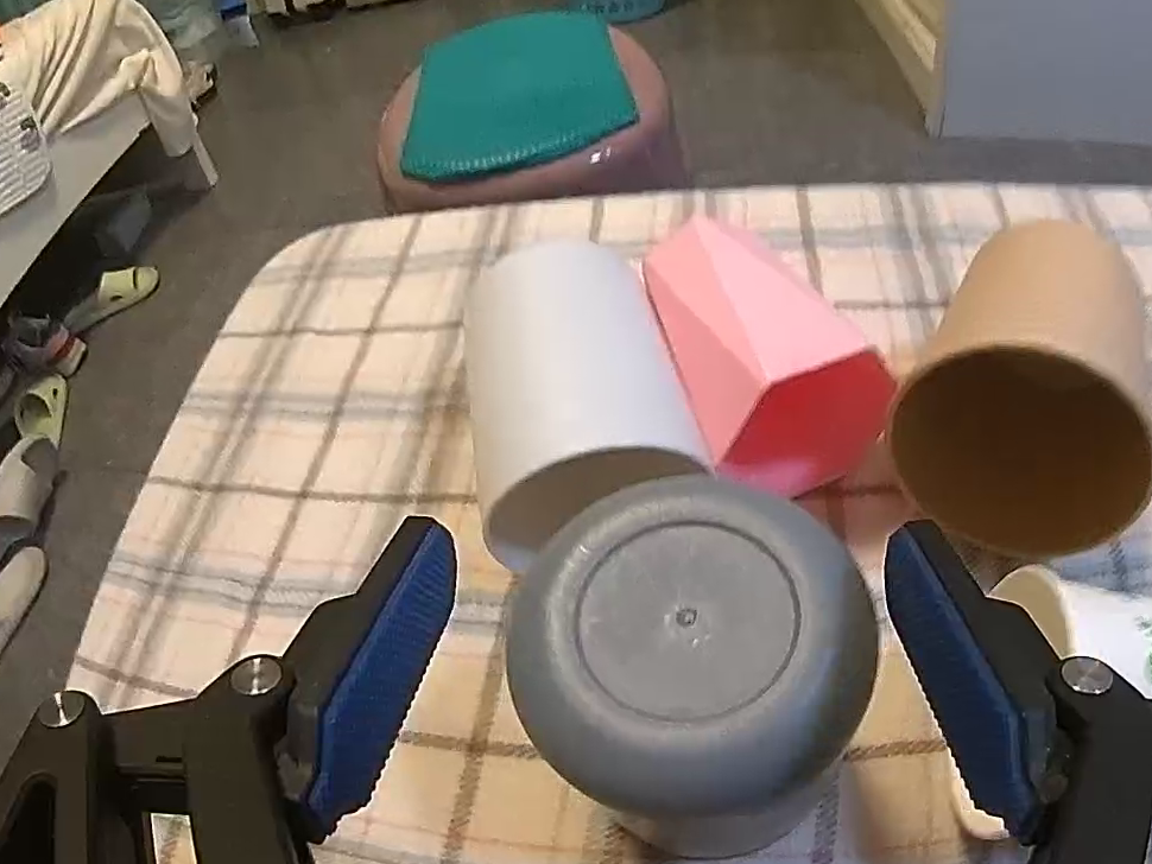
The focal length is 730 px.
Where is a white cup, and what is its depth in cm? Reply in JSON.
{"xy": [578, 414], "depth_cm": 19.5}
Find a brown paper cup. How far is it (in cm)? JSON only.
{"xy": [1021, 436], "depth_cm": 24.7}
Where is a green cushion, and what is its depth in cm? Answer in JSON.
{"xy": [513, 93], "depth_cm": 58.9}
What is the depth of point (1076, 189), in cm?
35.9
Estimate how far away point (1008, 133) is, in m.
1.35
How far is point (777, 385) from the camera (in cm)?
20.7
